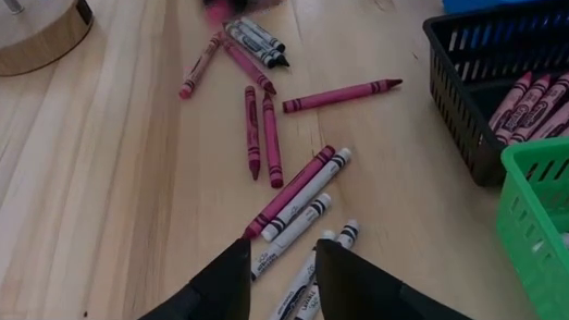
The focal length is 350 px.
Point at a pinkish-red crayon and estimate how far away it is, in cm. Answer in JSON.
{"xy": [359, 90], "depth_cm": 26.7}
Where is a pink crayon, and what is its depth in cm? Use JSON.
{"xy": [529, 123], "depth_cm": 21.9}
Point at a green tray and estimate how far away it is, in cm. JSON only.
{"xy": [551, 193], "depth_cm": 17.9}
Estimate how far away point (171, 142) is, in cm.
28.0
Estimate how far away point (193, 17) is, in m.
0.378
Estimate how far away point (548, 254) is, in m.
0.139
